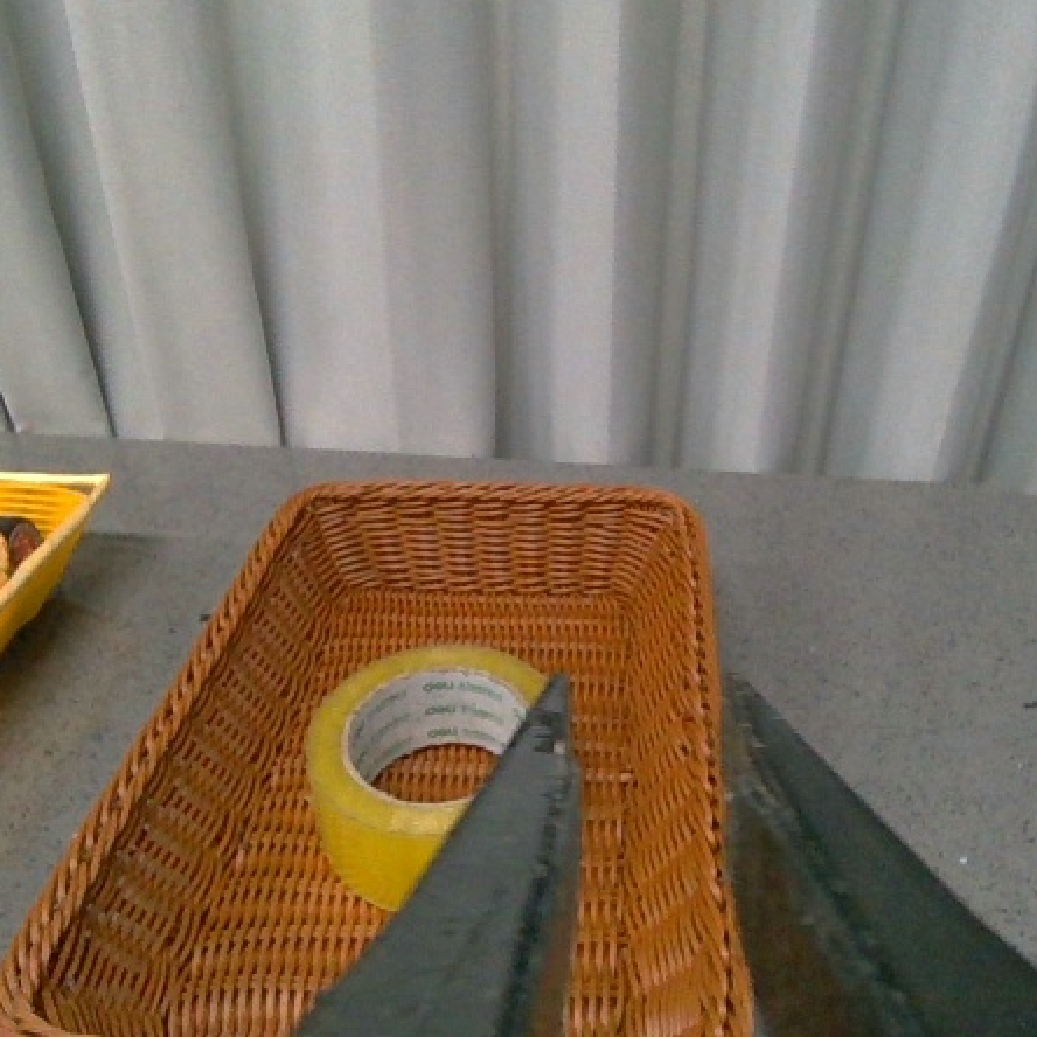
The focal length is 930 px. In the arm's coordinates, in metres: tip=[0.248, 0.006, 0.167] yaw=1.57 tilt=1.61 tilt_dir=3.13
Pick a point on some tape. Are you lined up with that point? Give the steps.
Tape: pixel (419, 699)
Spot straight below the gripper: below the picture
Offset right in the picture ~ -0.072 m
Offset up in the picture ~ 0.253 m
Picture right, in the arm's axes = (cos(yaw), sin(yaw)) = (cos(1.57), sin(1.57)) = (0.001, 1.000)
Picture up, in the arm's axes = (-sin(yaw), cos(yaw)) = (-1.000, 0.001)
Move = offset right * picture right + offset up * picture up = -0.072 * (0.001, 1.000) + 0.253 * (-1.000, 0.001) = (-0.253, -0.072) m
New position = tip + move = (0.248, 0.006) + (-0.253, -0.072) = (-0.005, -0.066) m
Length of the move = sqrt((-0.253)**2 + (-0.072)**2) = 0.263 m
Lined up (within 0.02 m)? 0.263 >= 0.02, so no
